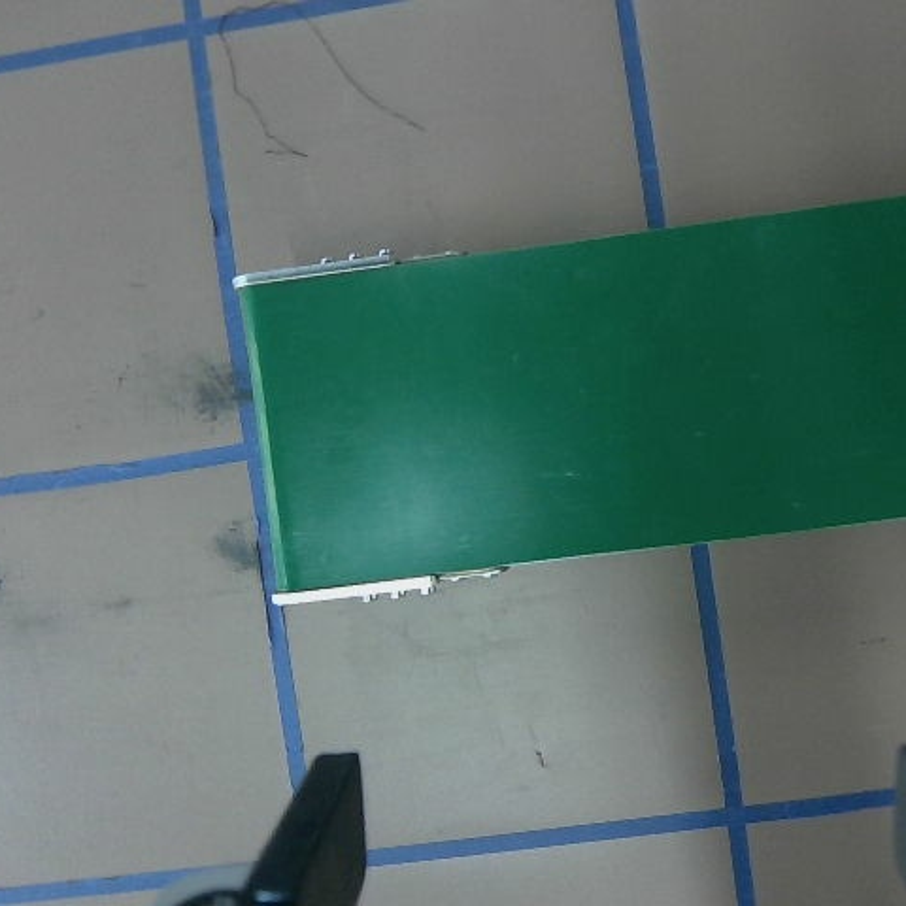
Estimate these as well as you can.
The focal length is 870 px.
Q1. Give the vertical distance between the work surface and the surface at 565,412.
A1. 6.8 centimetres.

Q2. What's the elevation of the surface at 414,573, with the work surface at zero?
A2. 7.0 centimetres.

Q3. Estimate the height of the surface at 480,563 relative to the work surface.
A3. 7.0 centimetres.

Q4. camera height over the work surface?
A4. 48.4 centimetres.

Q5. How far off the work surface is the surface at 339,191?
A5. 0.0 centimetres.

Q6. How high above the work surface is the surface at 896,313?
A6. 6.7 centimetres.

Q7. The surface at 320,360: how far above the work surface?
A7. 6.8 centimetres.

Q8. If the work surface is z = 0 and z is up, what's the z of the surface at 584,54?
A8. 0.0 centimetres.

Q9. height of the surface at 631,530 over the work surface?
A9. 7.0 centimetres.

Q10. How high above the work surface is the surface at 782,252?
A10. 6.7 centimetres.

